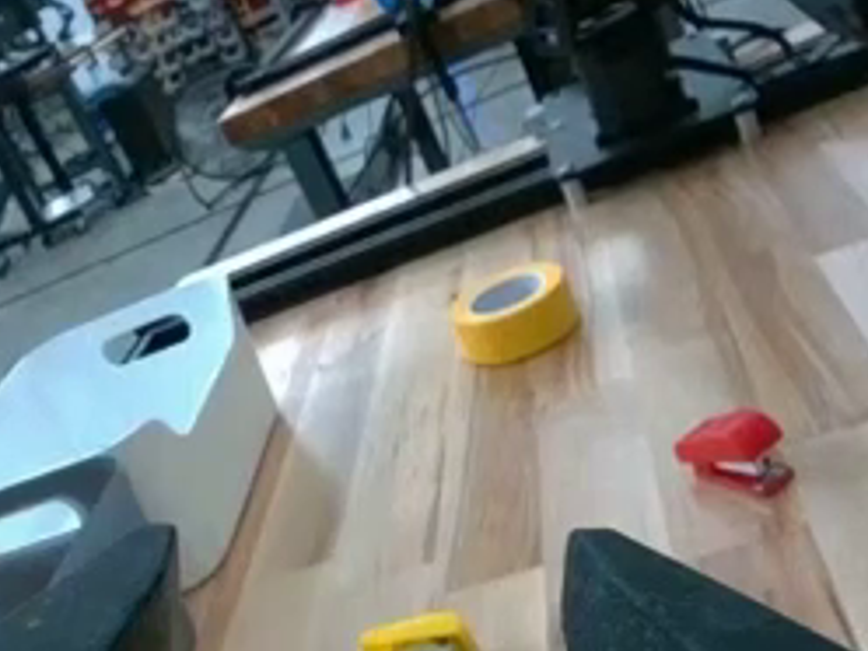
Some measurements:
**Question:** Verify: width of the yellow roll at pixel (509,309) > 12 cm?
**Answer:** no

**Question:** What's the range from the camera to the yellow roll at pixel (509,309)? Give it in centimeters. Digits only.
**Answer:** 56.6

